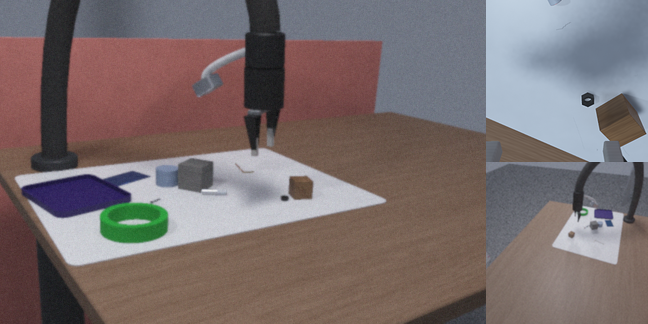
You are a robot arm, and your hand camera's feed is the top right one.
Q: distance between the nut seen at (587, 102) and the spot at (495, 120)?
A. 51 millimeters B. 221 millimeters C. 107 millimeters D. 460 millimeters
C.

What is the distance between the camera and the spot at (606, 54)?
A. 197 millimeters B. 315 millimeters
A.

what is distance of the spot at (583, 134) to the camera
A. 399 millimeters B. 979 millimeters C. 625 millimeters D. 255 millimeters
D.

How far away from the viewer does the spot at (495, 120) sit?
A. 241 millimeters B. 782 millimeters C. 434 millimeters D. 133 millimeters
A.

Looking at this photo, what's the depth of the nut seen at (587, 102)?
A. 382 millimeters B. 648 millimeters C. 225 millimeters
C.

